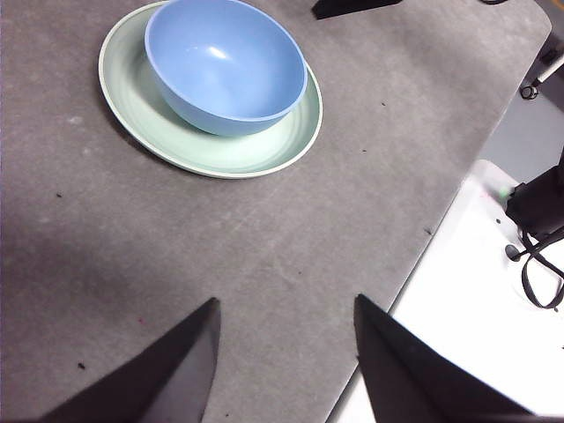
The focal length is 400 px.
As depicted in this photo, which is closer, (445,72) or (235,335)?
(235,335)

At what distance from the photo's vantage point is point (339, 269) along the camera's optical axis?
0.357 metres

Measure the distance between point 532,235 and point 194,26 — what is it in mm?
423

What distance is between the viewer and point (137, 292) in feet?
0.946

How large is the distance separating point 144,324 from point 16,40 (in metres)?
0.266

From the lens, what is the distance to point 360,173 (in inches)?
16.37

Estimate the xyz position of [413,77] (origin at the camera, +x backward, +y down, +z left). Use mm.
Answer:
(-519, -175, -162)

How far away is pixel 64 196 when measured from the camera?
298 mm

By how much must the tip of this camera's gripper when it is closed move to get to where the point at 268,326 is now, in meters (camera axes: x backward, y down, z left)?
(-0.189, 0.060, 0.017)

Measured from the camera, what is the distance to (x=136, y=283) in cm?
29.0

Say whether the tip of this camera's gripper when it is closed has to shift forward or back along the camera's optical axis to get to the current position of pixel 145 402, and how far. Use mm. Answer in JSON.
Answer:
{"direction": "back", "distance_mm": 51}

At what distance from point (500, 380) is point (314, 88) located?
329 mm

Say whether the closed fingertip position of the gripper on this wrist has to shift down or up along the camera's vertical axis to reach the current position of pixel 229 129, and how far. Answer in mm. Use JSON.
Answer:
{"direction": "up", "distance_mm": 98}

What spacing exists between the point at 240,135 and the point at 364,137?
157 millimetres

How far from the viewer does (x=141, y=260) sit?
298 mm

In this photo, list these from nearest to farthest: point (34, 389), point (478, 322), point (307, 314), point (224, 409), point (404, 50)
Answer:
point (34, 389) → point (224, 409) → point (307, 314) → point (478, 322) → point (404, 50)

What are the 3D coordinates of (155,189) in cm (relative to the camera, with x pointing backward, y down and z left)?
(-32.7, -1.9, 10.8)

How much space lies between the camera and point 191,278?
306 millimetres

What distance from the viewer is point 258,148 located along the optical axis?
1.233ft

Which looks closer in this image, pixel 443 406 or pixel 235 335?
pixel 443 406

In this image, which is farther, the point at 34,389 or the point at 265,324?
the point at 265,324

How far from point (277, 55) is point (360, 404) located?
1.047 ft

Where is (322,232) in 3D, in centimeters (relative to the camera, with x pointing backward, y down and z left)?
(-36.7, 1.9, -3.1)

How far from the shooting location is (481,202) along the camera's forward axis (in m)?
0.460

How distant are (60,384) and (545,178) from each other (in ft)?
1.602

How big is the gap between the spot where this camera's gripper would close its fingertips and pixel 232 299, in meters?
0.196

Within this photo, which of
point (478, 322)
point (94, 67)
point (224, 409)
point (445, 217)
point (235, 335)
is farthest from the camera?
point (445, 217)
